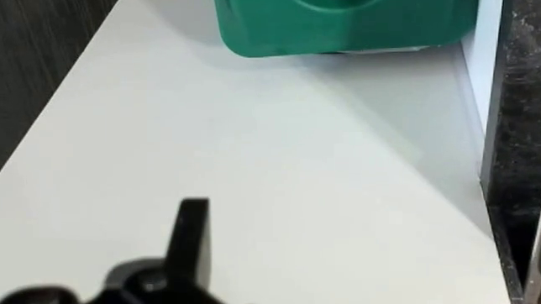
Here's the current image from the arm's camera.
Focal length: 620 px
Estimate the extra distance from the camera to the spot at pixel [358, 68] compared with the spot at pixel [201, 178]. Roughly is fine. Roughly 144 mm
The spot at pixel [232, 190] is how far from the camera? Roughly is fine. Roughly 623 mm
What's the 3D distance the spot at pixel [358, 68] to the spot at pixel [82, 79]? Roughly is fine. Roughly 365 mm
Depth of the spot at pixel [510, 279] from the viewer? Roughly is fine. Roughly 508 mm
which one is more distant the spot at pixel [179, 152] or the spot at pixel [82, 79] The spot at pixel [82, 79]
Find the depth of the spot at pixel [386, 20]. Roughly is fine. Roughly 700 mm
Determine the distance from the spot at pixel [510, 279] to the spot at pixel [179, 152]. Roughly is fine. Roughly 358 mm
